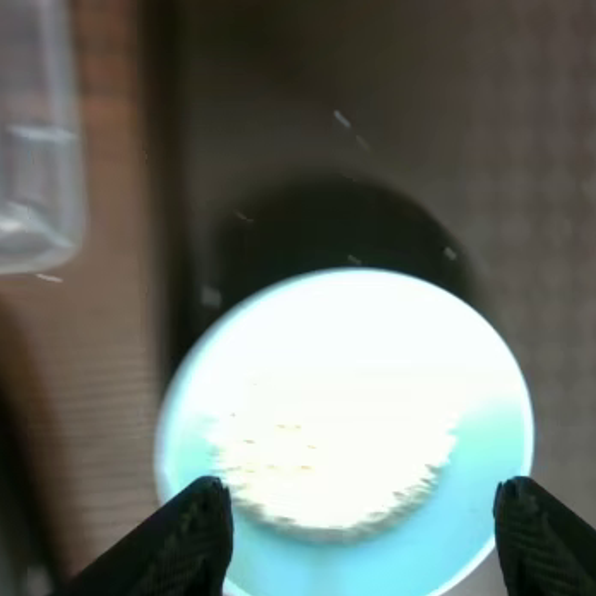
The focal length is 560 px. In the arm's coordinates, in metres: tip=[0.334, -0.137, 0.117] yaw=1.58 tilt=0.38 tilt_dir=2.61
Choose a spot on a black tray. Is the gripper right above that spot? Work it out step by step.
Black tray: pixel (536, 125)
Where the gripper would land: (296, 359)
Error right in the image ≈ 0.098 m
Error up in the image ≈ 0.089 m
Image right, in the arm's axes = (cos(yaw), sin(yaw)) = (cos(1.58), sin(1.58)) = (-0.009, 1.000)
Image up, in the arm's axes = (-sin(yaw), cos(yaw)) = (-1.000, -0.009)
Move = error right * image right + error up * image up = 0.098 * (-0.009, 1.000) + 0.089 * (-1.000, -0.009) = (-0.090, 0.097) m
New position = tip + move = (0.334, -0.137) + (-0.090, 0.097) = (0.244, -0.040) m
Distance to move = sqrt((-0.090)^2 + 0.097^2) = 0.132 m
Lined up (within 0.02 m)? 0.132 >= 0.02, so no
